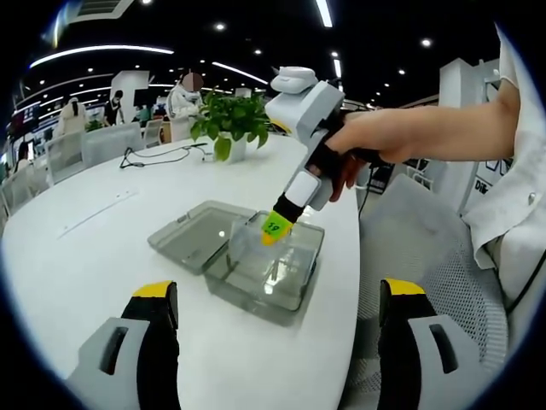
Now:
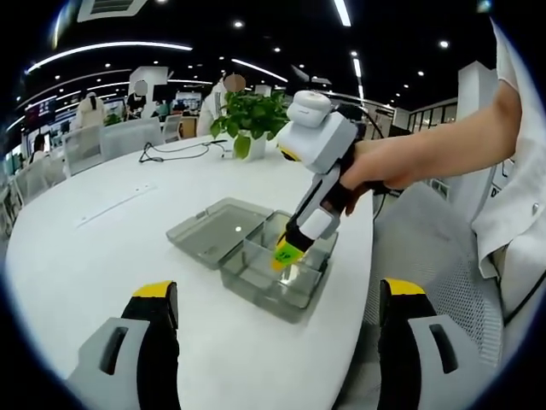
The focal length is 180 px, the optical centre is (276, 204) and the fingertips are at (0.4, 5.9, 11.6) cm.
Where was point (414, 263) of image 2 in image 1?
[404, 257]
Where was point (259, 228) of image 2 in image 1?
[243, 230]
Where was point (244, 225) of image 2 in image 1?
[227, 229]
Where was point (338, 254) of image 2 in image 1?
[326, 253]
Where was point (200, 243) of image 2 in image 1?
[182, 247]
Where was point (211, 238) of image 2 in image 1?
[193, 243]
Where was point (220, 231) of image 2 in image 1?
[203, 236]
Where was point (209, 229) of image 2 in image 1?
[191, 233]
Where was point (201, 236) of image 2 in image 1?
[183, 240]
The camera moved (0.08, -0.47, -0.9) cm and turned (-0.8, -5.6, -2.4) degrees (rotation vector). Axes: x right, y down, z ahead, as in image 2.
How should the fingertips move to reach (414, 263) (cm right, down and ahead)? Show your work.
Same point in image 1: (404, 257)
Lens distortion: too large to triangulate
Depth by eye ≈ 20.7 cm
Right of the camera ≈ 21.3 cm
Down from the camera ≈ 9.2 cm
From the fingertips = (right, down, depth) − fingertips = (21.3, 9.2, 20.7) − (0.4, 5.9, 11.6) = (20.9, 3.3, 9.1) cm
Is that point where the fingertips would close? no
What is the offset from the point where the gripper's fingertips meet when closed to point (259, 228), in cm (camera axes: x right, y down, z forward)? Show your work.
Same point in image 1: (243, 230)
Lens distortion: small
Corrected for the turn = (243, 230) rotated by (0.8, 5.6, 2.4) degrees = (260, 226)
Shift in y = 226 − 228 = -2 px, too small to triangulate
Depth by eye ≈ 27.7 cm
Right of the camera = (x − centre x) × depth ÷ focal length = (259 − 276) × 27.7 ÷ 180 = -2.6 cm
Down from the camera = (y − centre y) × depth ÷ focal length = (228 − 204) × 27.7 ÷ 180 = 3.7 cm
From the fingertips = (right, down, depth) − fingertips = (-2.6, 3.7, 27.7) − (0.4, 5.9, 11.6) = (-3.0, -2.2, 16.1) cm
Is that point where the fingertips would close? no
